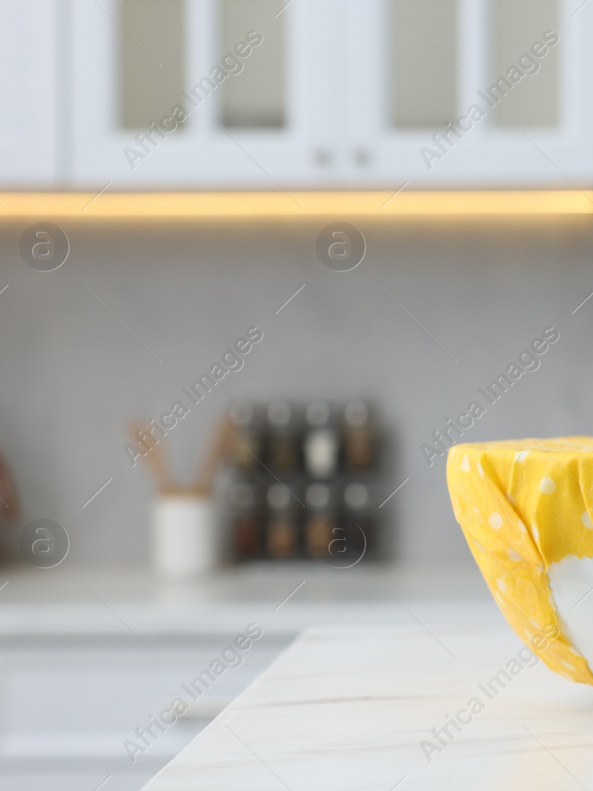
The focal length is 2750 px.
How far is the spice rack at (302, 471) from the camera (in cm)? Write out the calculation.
Edges: (223, 489), (380, 489)
True size ~ 21.8 cm
Apparent size = 380 - 223 = 157 px
Depth = focal length * true size / apparent size = 2750 * 21.8 / 157 = 381.8 cm
